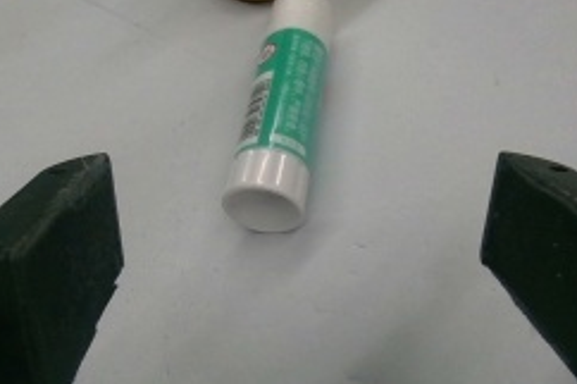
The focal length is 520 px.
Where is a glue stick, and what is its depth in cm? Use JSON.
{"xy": [275, 153], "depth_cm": 15.5}
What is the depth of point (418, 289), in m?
0.144
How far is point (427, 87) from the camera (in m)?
0.186
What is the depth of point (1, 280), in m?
0.070
